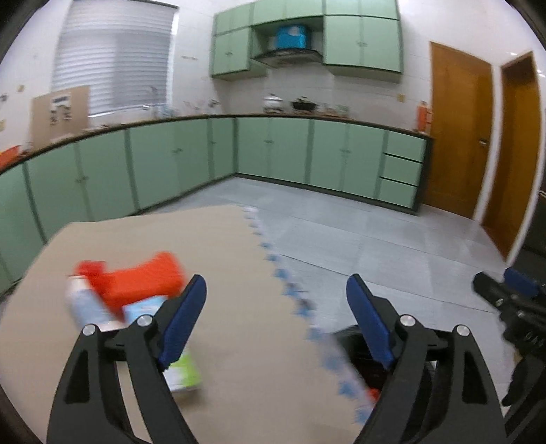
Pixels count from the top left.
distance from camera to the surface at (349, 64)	1577 mm
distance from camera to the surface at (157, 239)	362 mm
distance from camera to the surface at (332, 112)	1931 mm
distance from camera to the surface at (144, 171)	1503 mm
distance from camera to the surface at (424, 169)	1557 mm
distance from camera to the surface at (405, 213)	1808 mm
